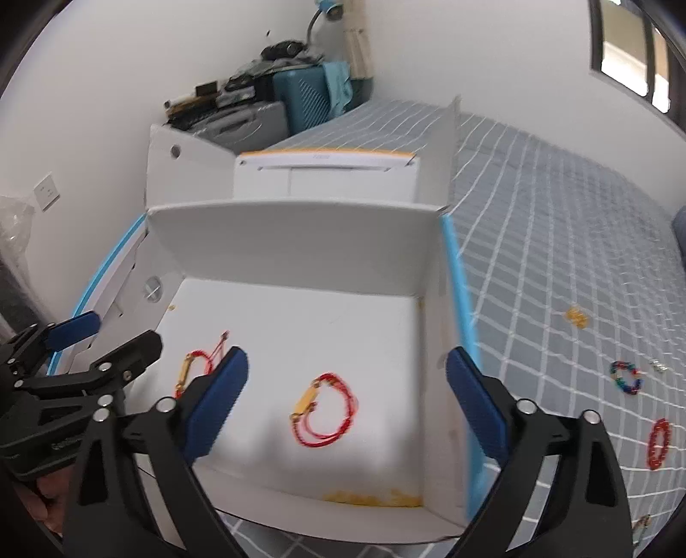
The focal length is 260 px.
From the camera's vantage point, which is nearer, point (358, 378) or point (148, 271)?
point (358, 378)

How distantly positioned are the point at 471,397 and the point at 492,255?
1.096 ft

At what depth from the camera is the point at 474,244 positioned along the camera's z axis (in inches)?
14.85

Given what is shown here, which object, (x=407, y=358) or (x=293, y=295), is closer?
(x=407, y=358)

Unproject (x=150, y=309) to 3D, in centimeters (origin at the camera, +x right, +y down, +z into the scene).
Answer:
(-25.2, 3.8, 26.2)

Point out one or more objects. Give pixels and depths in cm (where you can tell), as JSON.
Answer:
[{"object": "multicolour bead bracelet", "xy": [626, 378]}, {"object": "red bead bracelet", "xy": [658, 442]}, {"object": "box", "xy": [296, 241], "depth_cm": 25.8}]

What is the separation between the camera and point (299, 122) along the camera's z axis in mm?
856

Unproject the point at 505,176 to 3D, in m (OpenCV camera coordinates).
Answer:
(0.423, -0.277, 0.588)

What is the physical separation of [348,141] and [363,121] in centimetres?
22.1

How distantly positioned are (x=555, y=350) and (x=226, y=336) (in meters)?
0.385

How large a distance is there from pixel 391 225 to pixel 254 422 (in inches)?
8.66

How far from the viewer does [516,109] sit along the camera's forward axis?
74.0 cm

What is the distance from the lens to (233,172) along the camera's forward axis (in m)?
0.448

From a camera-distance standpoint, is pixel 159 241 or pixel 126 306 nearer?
pixel 126 306

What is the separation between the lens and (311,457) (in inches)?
7.34

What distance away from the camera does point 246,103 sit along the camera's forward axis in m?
0.729

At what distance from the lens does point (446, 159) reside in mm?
222

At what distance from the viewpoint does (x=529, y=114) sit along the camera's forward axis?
28.31 inches
